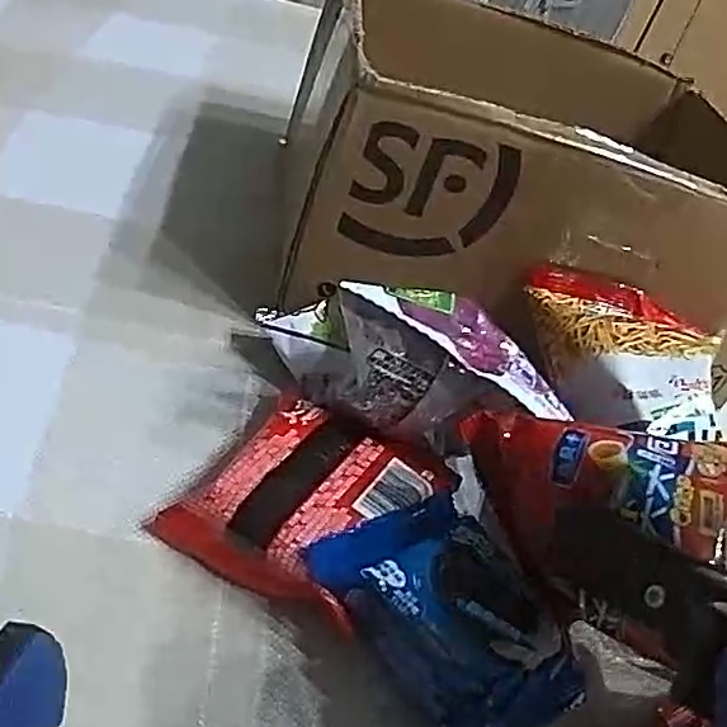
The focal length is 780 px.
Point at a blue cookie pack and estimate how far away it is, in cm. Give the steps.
Location: (448, 614)
Endpoints: (386, 668), (519, 571)
Apparent size = sqrt((519 - 386)^2 + (668 - 571)^2) = 165 px
Physical size ≈ 4.7 cm
Depth = focal length * physical size / apparent size = 780 * 4.7 / 165 = 22.2 cm
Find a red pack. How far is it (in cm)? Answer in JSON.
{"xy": [307, 476], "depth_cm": 23.6}
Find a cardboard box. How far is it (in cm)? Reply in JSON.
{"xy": [462, 145], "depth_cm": 25.2}
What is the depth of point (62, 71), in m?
0.39
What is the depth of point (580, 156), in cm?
25.4
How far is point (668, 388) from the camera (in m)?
0.26
